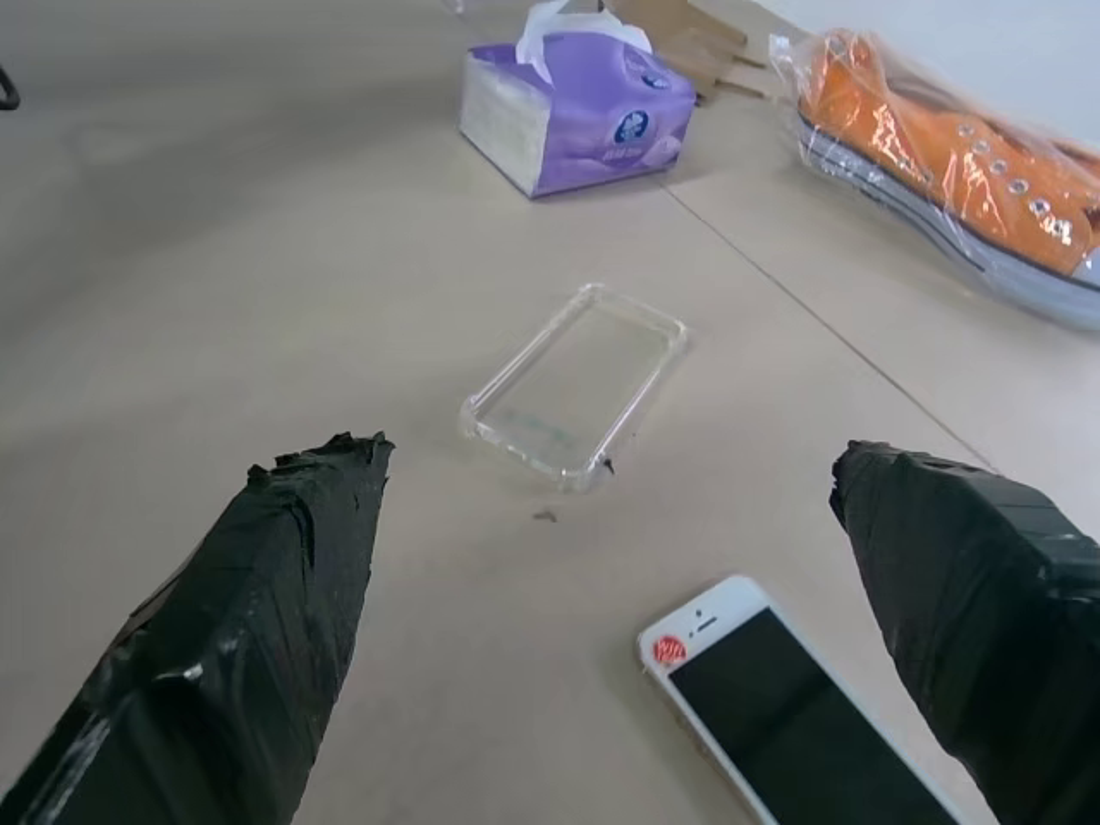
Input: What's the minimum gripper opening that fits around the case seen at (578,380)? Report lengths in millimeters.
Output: The physical width of the case seen at (578,380) comes out to 64 millimeters.
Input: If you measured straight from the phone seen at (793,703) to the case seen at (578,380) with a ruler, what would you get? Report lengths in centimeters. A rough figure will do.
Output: The case seen at (578,380) lies at a distance from the phone seen at (793,703) of about 16 centimeters.
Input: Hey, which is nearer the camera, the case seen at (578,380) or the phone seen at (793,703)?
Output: Of the case seen at (578,380) and the phone seen at (793,703), the camera is closer to the phone.
